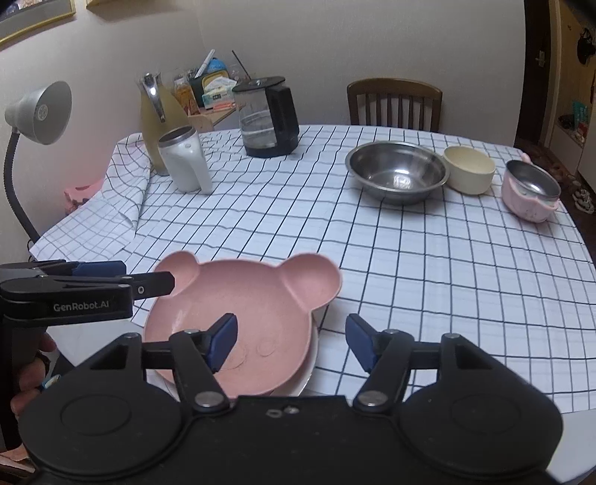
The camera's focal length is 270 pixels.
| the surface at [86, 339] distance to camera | 33.5 cm |
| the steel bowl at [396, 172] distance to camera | 50.3 cm |
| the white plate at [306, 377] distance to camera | 24.0 cm |
